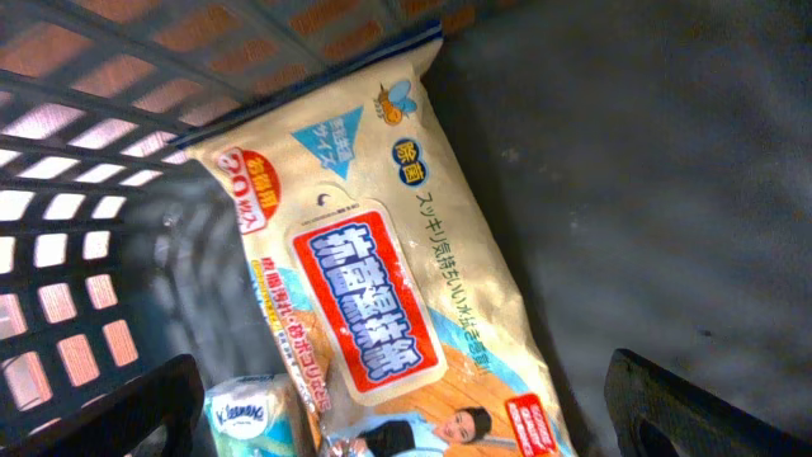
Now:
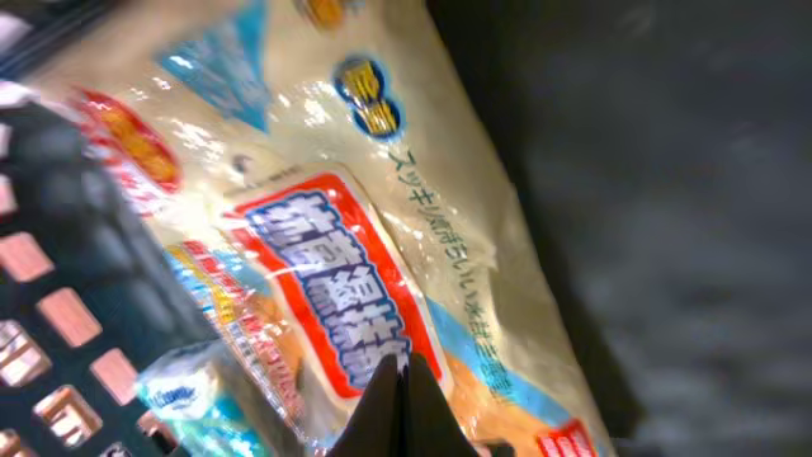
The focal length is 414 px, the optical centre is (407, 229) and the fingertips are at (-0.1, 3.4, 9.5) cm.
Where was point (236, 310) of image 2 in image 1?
[285, 320]
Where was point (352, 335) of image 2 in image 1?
[372, 337]
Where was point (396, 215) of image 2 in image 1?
[413, 241]
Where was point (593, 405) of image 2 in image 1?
[547, 380]
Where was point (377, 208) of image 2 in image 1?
[401, 238]
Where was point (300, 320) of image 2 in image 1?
[333, 327]
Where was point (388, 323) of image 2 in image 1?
[399, 326]
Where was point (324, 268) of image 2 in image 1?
[355, 288]
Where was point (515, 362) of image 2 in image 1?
[492, 345]
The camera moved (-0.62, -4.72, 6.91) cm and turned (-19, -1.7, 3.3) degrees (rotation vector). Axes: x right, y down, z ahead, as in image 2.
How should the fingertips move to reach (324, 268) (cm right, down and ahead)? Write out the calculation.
Same point in image 1: (355, 288)
Lens distortion: small
With the camera's turn undone = (355, 288) rotated by (19, 1.7, -3.3) degrees = (367, 152)
Disparity in y = 152 − 268 = -116 px
Pixels from centre = 152 − 229 = -77 px
Depth = (focal length × move down − pixels from centre × move ahead) / disparity = (414 × (-4.72) − (-77) × 6.91) / (-116) = (-1954.08 − (-532.07)) / (-116) = -1422.01 / (-116) = 12.3 cm
Right of the camera = (x − centre x) × depth / focal length = (324 − 407) × 12.3 / 414 = -2.5 cm
Down from the camera = (y − centre y) × depth / focal length = (268 − 229) × 12.3 / 414 = 1.2 cm
From the fingertips = (right, down, depth) − fingertips = (-2.5, 1.2, 12.3) − (-0.1, 3.4, 9.5) = (-2.4, -2.2, 2.8) cm
Between the fingers? no
